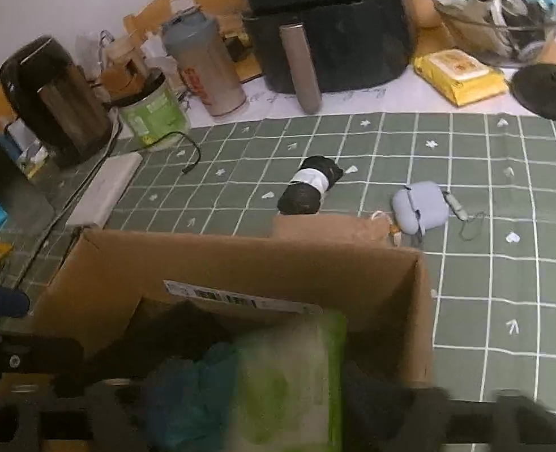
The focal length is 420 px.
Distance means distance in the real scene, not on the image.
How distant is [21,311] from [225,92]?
516 millimetres

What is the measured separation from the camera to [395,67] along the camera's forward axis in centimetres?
61.5

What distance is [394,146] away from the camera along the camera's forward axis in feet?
1.73

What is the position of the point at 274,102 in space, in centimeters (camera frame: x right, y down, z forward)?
(-0.5, -20.7, 69.4)

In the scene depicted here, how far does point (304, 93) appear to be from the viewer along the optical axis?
1.935 feet

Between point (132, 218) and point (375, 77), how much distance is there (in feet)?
1.39

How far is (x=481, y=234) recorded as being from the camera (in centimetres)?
39.8

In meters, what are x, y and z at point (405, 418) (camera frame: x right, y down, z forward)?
(0.026, 0.038, 0.077)

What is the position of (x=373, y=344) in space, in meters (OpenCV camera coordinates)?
(0.065, 0.080, 0.276)

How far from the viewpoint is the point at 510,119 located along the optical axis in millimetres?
500

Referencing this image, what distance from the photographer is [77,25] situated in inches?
45.82

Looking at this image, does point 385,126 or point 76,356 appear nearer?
point 76,356

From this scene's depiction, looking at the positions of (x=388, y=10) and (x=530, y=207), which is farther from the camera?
(x=388, y=10)

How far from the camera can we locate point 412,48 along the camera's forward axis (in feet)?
2.10

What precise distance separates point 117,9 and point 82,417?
1292 mm

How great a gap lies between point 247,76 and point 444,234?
53.5 centimetres

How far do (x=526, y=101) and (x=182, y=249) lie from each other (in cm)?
50.1

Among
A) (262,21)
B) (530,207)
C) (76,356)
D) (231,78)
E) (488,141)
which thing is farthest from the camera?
(231,78)

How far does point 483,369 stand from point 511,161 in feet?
0.87

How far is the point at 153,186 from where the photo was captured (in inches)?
25.25

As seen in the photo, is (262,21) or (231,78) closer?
(262,21)

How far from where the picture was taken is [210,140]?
26.73 inches

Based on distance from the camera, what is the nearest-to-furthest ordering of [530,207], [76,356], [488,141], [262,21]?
[76,356] → [530,207] → [488,141] → [262,21]
